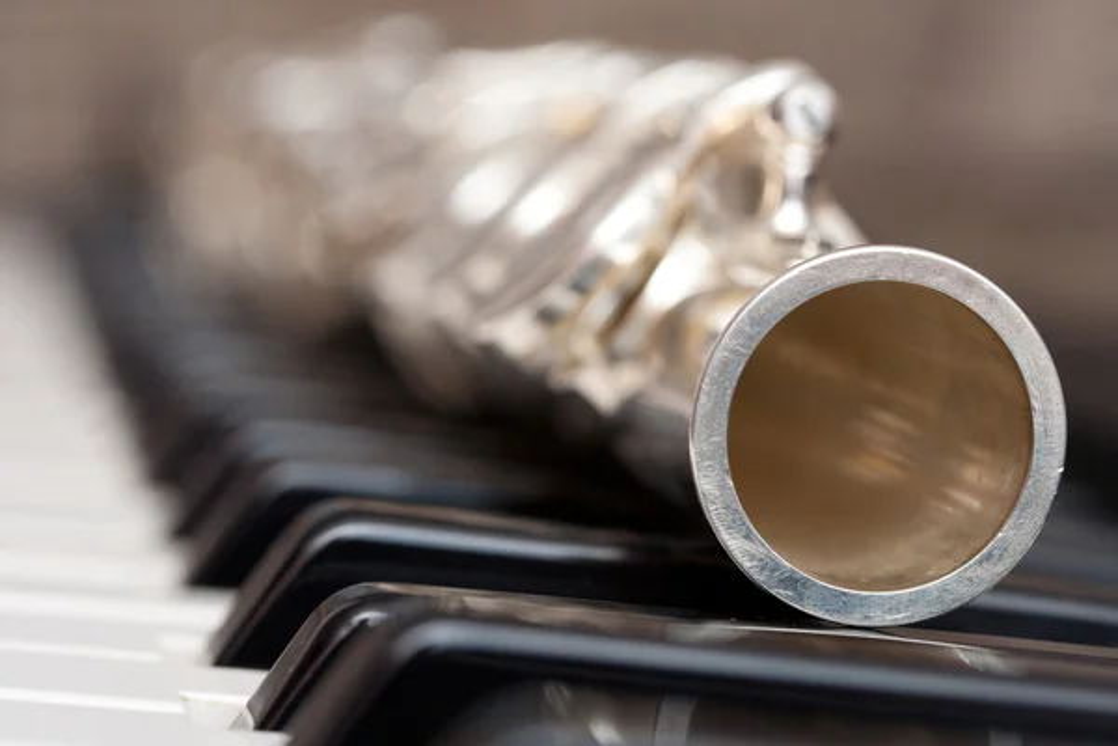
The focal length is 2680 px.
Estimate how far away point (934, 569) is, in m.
0.166
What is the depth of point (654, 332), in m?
0.186
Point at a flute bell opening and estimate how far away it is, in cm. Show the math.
Position in the image: (880, 435)
Endpoints: (805, 573), (951, 301)
Size in the image = sqrt((951 - 805)^2 + (573 - 301)^2) = 309 px
Actual size ≈ 2.0 cm
Distance = focal length * actual size / size in the image = 2680 * 2.0 / 309 = 17.3 cm
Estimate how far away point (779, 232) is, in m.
0.184
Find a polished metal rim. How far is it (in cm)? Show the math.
Position in the image: (718, 426)
Endpoints: (785, 601), (964, 269)
Size in the image = sqrt((964 - 785)^2 + (601 - 269)^2) = 377 px
Actual size ≈ 2.3 cm
Distance = focal length * actual size / size in the image = 2680 * 2.3 / 377 = 16.4 cm
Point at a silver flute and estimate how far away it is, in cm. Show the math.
Position in the image: (671, 303)
Endpoints: (246, 86), (1051, 497)
Size in the image = sqrt((1051 - 246)^2 + (497 - 86)^2) = 904 px
Actual size ≈ 6.4 cm
Distance = focal length * actual size / size in the image = 2680 * 6.4 / 904 = 19.0 cm
